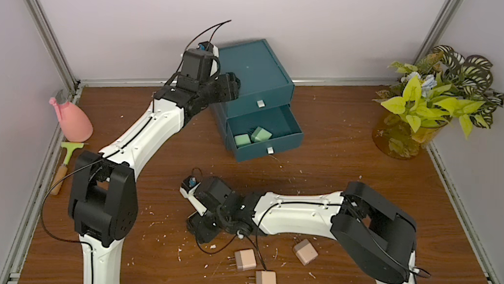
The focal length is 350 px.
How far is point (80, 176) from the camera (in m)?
0.535
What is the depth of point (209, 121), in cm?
113.7
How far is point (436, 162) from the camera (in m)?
1.084
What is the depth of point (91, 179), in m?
0.536
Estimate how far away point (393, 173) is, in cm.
102.9
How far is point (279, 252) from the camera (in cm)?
86.5
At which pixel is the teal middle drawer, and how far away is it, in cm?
(287, 137), 90.1 cm
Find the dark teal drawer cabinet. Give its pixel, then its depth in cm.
(261, 118), 91.8 cm
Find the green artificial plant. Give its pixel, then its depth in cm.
(447, 84), 86.9 cm
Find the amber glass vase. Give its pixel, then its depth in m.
(408, 127), 0.799 m
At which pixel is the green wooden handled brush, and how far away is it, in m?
(68, 145), 1.081 m
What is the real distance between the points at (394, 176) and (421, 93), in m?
0.274
